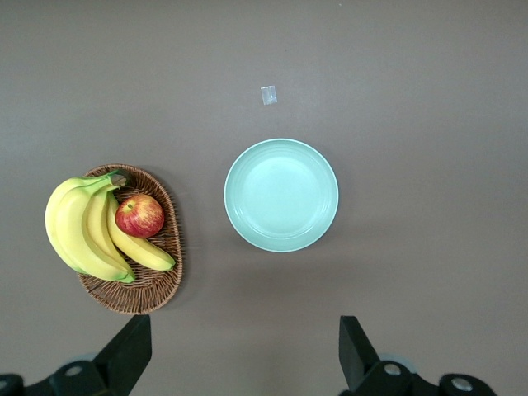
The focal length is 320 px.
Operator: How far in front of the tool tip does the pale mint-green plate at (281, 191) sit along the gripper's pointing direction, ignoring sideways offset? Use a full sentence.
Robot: The along-axis distance from the fingertips to the pale mint-green plate works out to 41.1 centimeters.
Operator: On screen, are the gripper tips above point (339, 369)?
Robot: Yes.
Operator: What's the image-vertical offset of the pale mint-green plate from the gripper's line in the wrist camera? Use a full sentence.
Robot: In the eye-in-hand camera, the up/down gap between the gripper's aim and the pale mint-green plate is 4.4 centimeters up.
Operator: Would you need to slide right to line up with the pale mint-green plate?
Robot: Yes.
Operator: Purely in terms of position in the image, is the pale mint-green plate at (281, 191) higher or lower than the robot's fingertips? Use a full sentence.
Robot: In the image, the pale mint-green plate at (281, 191) appears higher than the robot's fingertips.
